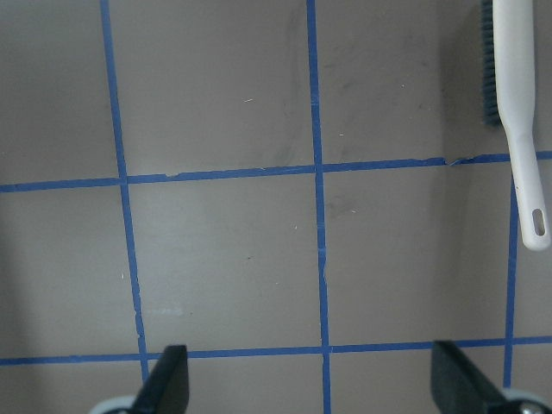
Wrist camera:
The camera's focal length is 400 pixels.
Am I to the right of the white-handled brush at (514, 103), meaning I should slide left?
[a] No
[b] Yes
a
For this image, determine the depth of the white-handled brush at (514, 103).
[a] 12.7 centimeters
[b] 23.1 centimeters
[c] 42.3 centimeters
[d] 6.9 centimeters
c
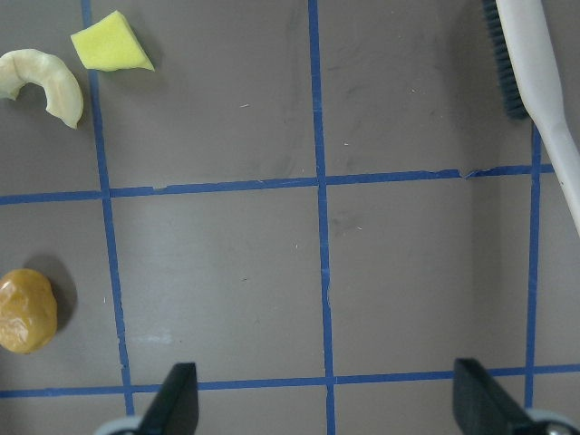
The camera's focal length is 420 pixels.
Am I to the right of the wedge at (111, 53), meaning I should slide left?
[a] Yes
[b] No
a
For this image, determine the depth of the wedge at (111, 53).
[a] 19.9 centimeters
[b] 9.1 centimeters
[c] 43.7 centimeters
c
